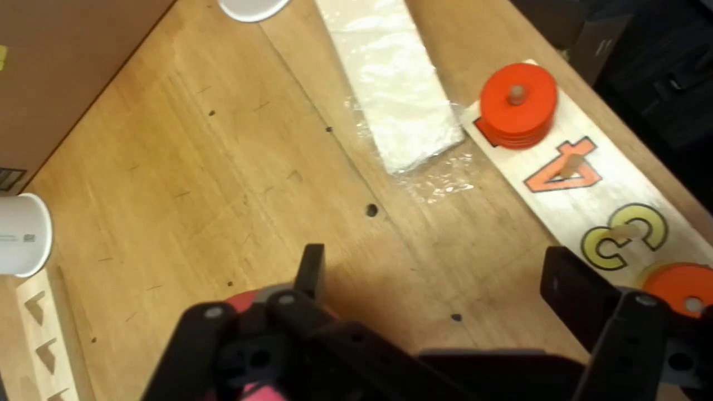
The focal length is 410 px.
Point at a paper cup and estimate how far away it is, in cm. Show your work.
Position in the image: (22, 231)
Endpoints: (26, 193), (26, 277)
Apparent size = 277 - 193 = 84 px
Actual size ≈ 8.8 cm
Depth = focal length · actual size / apparent size = 410 · 8.8 / 84 = 43.0 cm
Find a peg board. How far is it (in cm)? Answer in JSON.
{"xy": [585, 203], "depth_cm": 22.4}
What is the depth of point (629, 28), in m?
0.99
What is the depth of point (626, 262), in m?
0.21
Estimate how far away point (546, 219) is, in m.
0.23
